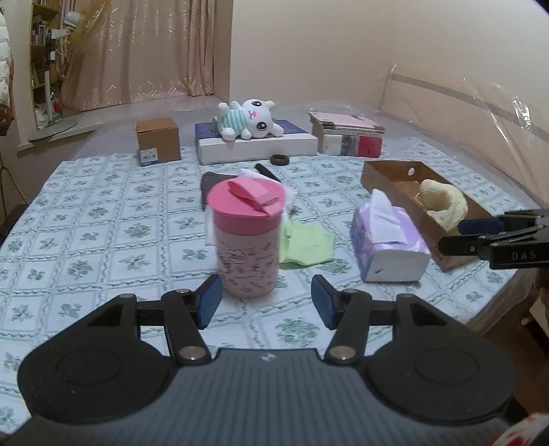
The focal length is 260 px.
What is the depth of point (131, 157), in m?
0.71
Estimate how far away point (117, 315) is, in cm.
7.9
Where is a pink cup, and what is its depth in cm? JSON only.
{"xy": [246, 236], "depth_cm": 27.7}
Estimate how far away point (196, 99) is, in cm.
177.8
